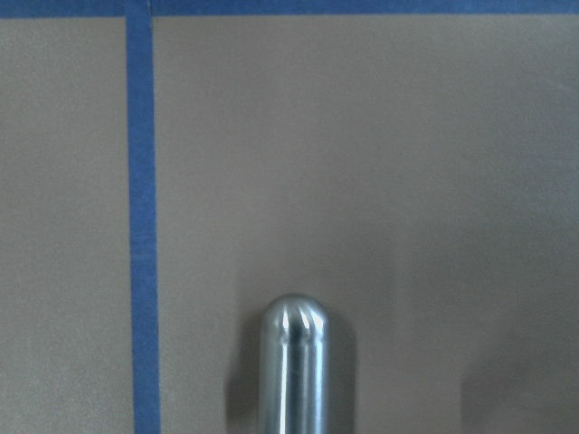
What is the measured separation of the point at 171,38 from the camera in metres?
0.154

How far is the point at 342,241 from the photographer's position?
15.6 centimetres

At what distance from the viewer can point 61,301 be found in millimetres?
157

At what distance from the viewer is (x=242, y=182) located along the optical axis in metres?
0.156

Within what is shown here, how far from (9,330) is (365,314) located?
13.4 centimetres

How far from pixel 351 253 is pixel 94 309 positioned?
98mm

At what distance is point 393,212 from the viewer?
15.6 cm

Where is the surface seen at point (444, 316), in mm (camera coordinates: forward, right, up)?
(157, 58, -36)

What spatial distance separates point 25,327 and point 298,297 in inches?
4.08

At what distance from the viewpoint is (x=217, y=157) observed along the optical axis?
0.156 m

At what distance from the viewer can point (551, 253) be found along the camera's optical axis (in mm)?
156

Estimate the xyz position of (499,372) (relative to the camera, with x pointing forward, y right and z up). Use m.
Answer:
(0.157, 0.079, -0.057)

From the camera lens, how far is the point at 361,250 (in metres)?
0.156

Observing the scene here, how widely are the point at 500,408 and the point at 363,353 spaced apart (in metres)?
0.056

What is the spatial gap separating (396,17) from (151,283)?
0.438ft

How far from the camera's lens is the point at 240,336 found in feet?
0.517

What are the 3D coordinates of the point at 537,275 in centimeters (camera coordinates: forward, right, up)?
(15.6, 9.2, -2.1)

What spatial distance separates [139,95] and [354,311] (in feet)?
0.370
